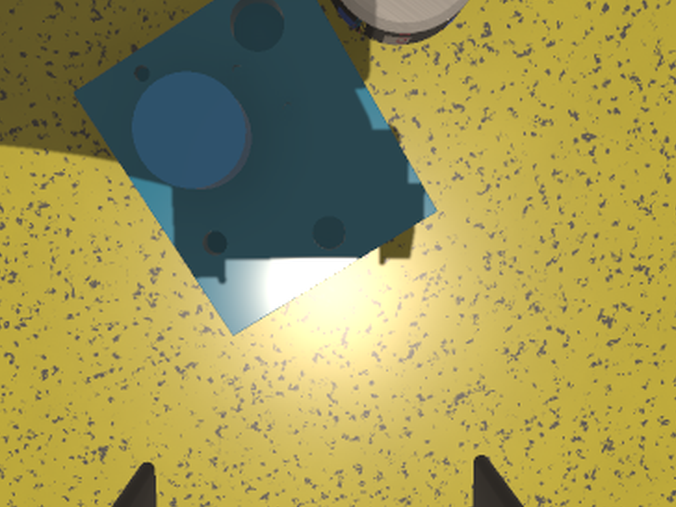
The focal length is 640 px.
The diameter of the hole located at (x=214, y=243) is 0.5 in.
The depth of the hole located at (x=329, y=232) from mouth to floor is 0.3 in.
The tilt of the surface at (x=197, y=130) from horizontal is 0 deg.
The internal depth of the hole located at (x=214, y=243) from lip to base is 0.5 in.
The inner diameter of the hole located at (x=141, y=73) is 0.3 in.
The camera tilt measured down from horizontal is 85 deg.
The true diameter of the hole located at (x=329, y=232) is 0.7 in.
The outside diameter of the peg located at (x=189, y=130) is 2.1 in.
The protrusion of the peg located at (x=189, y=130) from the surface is 1.1 in.
